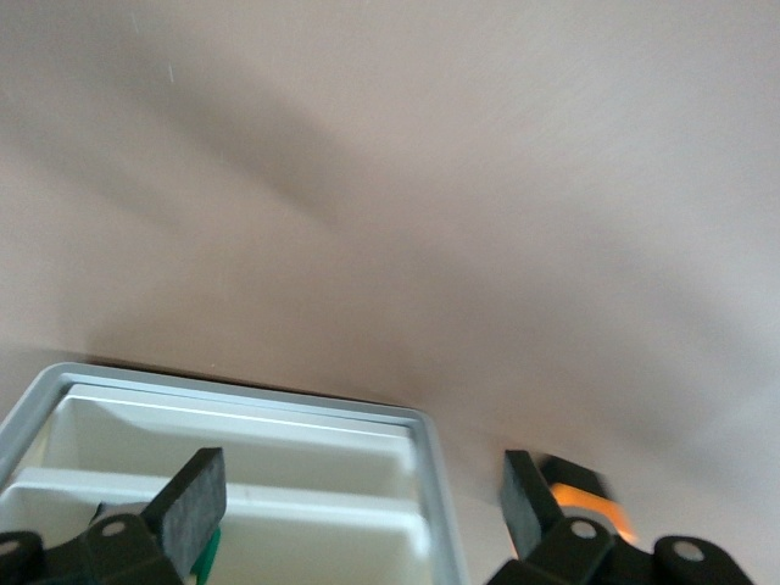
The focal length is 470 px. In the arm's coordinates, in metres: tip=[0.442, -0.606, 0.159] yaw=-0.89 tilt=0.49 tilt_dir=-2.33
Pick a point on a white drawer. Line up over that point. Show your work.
White drawer: pixel (427, 453)
Going straight down, the gripper lands at: (358, 254)
Offset right in the image ≈ 0.043 m
Offset up in the image ≈ -0.148 m
Image right, in the arm's axes = (cos(yaw), sin(yaw)) = (cos(-0.89), sin(-0.89)) = (0.629, -0.777)
Image up, in the arm's axes = (-sin(yaw), cos(yaw)) = (0.777, 0.629)
Move = offset right × image right + offset up × image up = 0.043 × (0.629, -0.777) + (-0.148) × (0.777, 0.629) = (-0.088, -0.127) m
New position = tip + move = (0.442, -0.606) + (-0.088, -0.127) = (0.354, -0.733) m
Distance to move = √((-0.088)² + (-0.127)²) = 0.155 m
Already lined up (within 0.02 m)? 0.155 ≥ 0.02, so no
